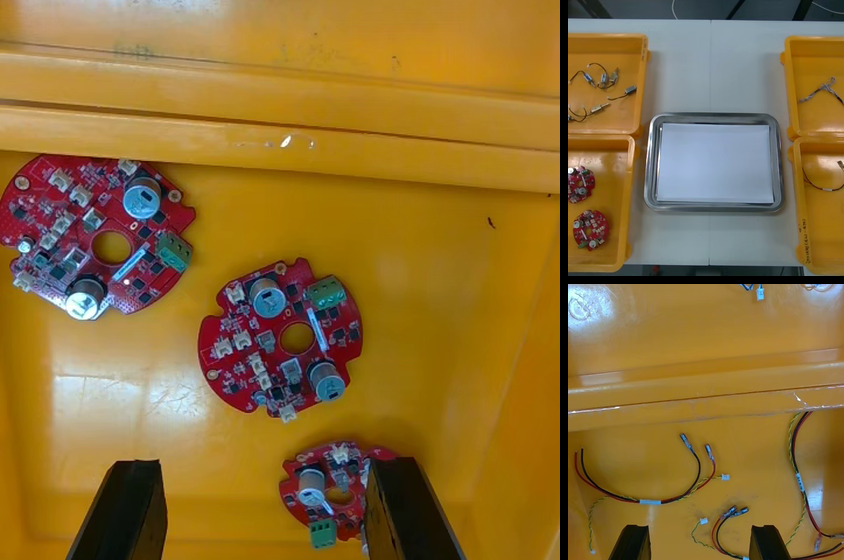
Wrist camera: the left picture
Find out if pixel (121, 333) is farther than 50 cm from the camera
=> No.
Pixel (440, 16) is it farther from camera than pixel (157, 445)?
=> No.
How far into the scene is pixel (466, 287), counting from the camera? [centimetres]
=> About 25.8 cm.
What is the distance between pixel (135, 249) and pixel (232, 185), measured point to point? [centimetres]
=> About 5.9 cm.
depth of pixel (135, 249)
[centimetres]
=> About 23.2 cm.
What's the distance from my viewpoint to pixel (244, 367)? [centimetres]
=> About 25.2 cm.
